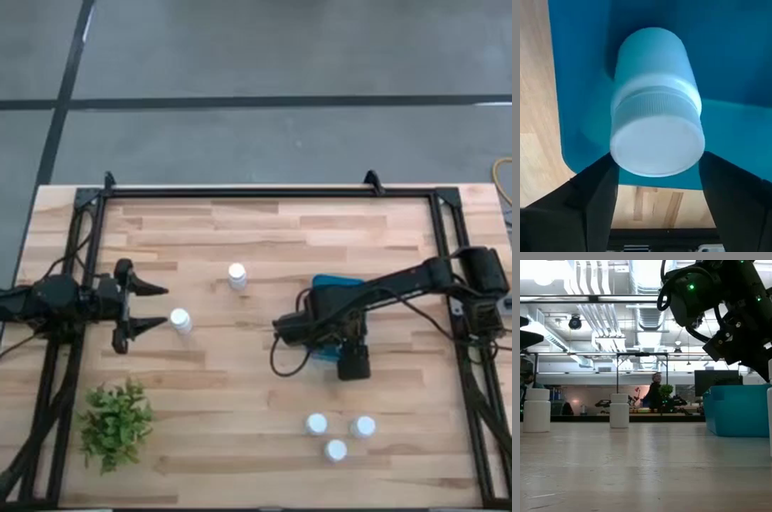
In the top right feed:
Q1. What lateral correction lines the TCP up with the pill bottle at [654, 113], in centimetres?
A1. 0.6 cm left

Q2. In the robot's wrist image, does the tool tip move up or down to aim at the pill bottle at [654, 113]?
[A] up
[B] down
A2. [A]

